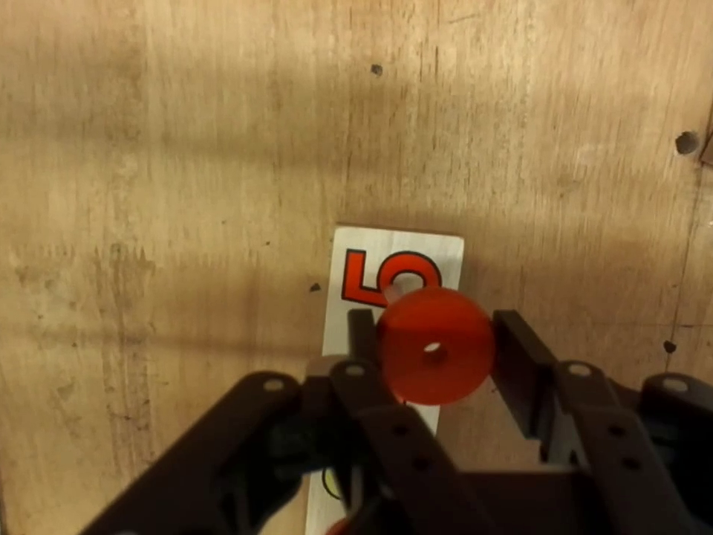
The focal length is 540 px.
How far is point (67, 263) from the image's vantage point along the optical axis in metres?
0.224

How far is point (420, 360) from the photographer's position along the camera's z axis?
16.1 centimetres

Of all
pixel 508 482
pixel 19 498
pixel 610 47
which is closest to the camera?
pixel 508 482

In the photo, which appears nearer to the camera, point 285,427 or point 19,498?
point 285,427

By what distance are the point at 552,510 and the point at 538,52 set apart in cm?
18.7

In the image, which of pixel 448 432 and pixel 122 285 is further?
pixel 448 432

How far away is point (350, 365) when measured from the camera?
127mm

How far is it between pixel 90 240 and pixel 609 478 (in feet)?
0.682

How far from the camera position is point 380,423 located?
9.9 centimetres

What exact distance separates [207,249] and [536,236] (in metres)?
0.140

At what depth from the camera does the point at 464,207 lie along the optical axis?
232mm

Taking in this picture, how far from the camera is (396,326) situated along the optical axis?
16.1cm

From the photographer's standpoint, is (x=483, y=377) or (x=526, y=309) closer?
(x=483, y=377)

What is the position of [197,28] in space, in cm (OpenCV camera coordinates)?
(-6.1, -9.2, 20.8)

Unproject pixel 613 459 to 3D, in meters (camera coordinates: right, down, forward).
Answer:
(0.042, 0.031, 0.091)

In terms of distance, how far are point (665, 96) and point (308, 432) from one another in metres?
0.205

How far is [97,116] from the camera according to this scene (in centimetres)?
21.3

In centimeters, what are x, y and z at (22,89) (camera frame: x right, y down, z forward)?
(-13.0, -6.9, 20.8)

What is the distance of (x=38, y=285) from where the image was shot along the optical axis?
0.740ft

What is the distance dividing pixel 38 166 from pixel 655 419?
0.227 meters

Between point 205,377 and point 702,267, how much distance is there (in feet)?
0.736

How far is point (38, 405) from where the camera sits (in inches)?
9.32

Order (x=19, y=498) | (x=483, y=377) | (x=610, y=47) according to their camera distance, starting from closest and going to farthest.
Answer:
(x=483, y=377)
(x=610, y=47)
(x=19, y=498)
